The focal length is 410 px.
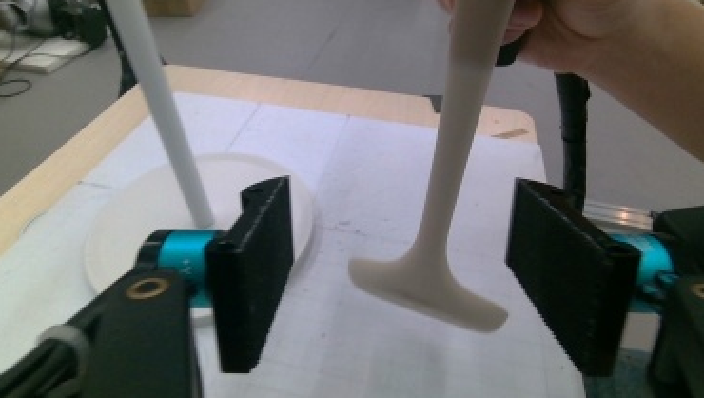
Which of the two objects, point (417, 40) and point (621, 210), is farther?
point (417, 40)

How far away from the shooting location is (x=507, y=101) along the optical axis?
5.526ft

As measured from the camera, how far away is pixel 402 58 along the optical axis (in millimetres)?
1928

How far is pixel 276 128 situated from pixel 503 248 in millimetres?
304

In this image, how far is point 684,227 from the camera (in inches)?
14.64

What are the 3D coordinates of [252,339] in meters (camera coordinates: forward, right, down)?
(0.078, -0.019, 0.026)

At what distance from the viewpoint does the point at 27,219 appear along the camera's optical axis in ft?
1.36

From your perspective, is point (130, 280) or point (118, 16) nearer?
point (130, 280)

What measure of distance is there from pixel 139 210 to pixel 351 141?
242mm

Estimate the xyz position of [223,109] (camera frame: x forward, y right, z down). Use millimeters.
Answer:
(548, -171, -119)

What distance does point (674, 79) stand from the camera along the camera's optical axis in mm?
244

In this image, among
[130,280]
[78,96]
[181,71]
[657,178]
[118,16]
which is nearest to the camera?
[130,280]

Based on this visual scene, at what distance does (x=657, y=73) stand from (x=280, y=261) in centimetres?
26.6

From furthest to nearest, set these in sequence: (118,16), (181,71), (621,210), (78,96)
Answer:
(78,96) > (621,210) > (181,71) > (118,16)

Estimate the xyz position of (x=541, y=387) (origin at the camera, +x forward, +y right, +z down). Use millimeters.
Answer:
(302, 139, 138)

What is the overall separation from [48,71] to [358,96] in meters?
1.81

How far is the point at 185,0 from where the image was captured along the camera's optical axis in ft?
7.08

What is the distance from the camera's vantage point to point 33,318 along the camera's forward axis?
0.33 meters

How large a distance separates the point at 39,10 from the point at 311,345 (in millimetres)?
2263

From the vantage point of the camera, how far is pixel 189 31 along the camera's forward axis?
2080mm

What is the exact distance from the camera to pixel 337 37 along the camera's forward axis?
81.88 inches

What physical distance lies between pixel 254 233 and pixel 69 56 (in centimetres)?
224.8

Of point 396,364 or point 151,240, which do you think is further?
point 396,364
